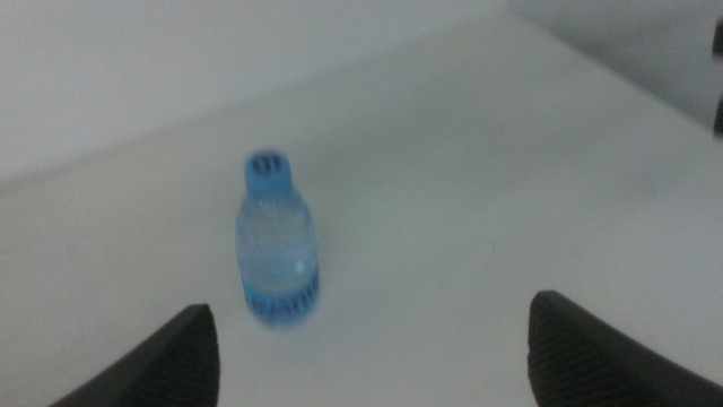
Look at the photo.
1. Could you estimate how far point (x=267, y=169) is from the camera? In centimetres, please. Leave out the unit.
34.1
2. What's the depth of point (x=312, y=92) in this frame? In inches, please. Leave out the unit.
27.3
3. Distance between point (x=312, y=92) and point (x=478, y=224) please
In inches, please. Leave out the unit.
11.9
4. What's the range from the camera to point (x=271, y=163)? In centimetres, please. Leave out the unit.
34.7
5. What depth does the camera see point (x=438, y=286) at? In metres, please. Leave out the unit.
0.479
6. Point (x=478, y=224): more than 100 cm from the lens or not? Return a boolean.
False
